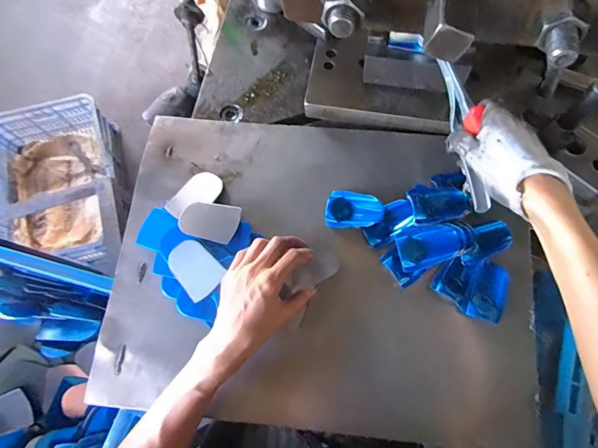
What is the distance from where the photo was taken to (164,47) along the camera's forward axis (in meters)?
1.766

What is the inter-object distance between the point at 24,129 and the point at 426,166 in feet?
5.280

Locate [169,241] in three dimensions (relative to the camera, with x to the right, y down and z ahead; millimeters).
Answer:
(-144, 20, 429)

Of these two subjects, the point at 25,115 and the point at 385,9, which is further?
the point at 25,115

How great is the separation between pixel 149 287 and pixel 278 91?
11.69 inches

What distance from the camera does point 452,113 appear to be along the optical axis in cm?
36.6

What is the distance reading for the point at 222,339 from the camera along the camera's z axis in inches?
13.50

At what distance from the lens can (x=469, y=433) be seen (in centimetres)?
44.3

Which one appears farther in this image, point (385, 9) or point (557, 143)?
point (557, 143)

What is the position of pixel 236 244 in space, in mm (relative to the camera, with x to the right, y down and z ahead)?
(-68, 23, 415)

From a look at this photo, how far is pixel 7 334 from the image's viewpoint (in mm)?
507

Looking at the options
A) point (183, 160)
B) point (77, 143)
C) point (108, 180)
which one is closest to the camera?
point (183, 160)

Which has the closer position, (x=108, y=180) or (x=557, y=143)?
(x=557, y=143)

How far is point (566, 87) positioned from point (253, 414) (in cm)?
53.9

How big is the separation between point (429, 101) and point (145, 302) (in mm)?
408

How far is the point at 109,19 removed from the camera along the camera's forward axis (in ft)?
6.165

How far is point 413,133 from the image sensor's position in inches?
17.70

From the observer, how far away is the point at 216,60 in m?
0.526

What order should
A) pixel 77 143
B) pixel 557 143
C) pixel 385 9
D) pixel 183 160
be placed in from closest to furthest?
pixel 385 9 < pixel 557 143 < pixel 183 160 < pixel 77 143

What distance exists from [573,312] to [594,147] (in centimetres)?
22.1

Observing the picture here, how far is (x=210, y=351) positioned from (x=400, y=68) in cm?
37.5

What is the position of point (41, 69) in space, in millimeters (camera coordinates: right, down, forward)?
(-1128, -682, 1732)

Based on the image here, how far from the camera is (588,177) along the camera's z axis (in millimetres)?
371
